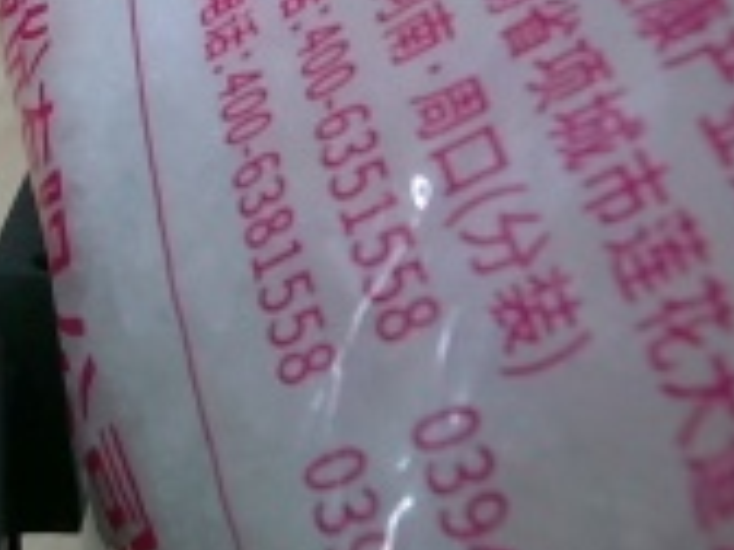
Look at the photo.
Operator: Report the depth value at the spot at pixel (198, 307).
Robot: Roughly 0.076 m.
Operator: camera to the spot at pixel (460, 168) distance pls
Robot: Roughly 0.070 m.
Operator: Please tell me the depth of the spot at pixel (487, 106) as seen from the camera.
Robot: Roughly 0.071 m.
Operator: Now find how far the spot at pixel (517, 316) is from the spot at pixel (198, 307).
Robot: Roughly 0.026 m.
